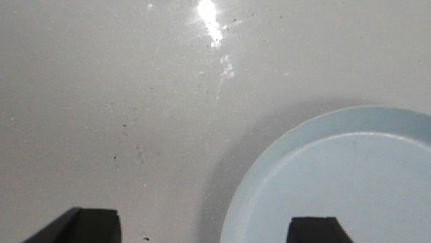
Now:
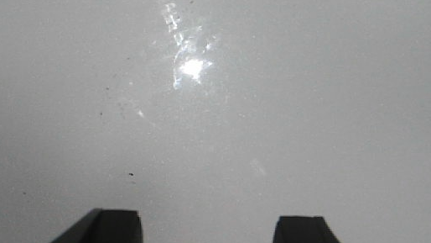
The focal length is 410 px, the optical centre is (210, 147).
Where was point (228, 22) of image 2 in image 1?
[280, 47]
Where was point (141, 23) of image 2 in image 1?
[171, 38]
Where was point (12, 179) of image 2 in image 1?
[7, 231]
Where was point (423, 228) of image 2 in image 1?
out of view
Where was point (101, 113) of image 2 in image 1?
[116, 155]
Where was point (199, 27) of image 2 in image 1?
[244, 51]
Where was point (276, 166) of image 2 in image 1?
out of view
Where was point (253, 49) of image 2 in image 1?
[309, 88]
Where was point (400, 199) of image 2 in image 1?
out of view
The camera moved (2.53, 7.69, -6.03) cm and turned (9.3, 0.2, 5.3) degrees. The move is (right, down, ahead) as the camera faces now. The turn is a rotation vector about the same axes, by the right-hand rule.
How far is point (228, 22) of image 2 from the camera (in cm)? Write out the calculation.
Match in image 1: (280, 47)
Lens distortion: small
Without the rotation = (280, 47) rotated by (-9.3, -0.2, -5.3) degrees = (270, 110)
Shift in y = 110 - 22 = 88 px
Pixels from centre = 110 - 147 = -37 px
Depth = (focal length * move down - pixels from centre * move ahead) / shift = (410 * 7.69 - (-37) * (-6.03)) / 88 = (3152.9 - 223.11) / 88 = 2929.79 / 88 = 33.3 cm
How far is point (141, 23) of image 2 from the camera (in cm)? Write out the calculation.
Match in image 1: (171, 38)
Lens distortion: small
Without the rotation = (171, 38) rotated by (-9.3, -0.2, -5.3) degrees = (164, 111)
Shift in y = 111 - 23 = 88 px
Pixels from centre = 111 - 147 = -36 px
Depth = (focal length * move down - pixels from centre * move ahead) / shift = (410 * 7.69 - (-36) * (-6.03)) / 88 = (3152.9 - 217.08) / 88 = 2935.82 / 88 = 33.4 cm
